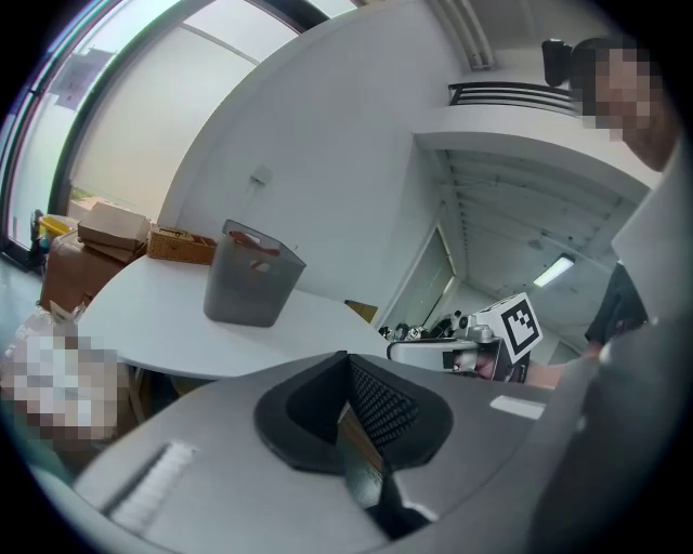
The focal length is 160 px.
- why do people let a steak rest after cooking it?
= resting helps the meat hold on to its juices when you cut it.
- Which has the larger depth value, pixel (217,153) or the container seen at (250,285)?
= pixel (217,153)
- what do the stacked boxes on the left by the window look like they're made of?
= brown cardboard
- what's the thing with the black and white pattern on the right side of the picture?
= it's a white cube with a square black and white marker on it, on a hand-held device.
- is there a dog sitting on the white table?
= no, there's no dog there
